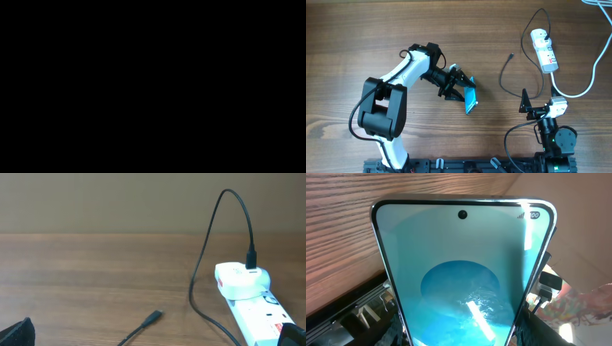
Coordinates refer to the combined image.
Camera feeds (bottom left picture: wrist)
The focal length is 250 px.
In the left-right direction, the socket near 257,316 is displaced from the claw by 0.13 m to the right.
In the gripper's forward direction, the gap from the tips to the socket near 257,316 measures 0.18 m.
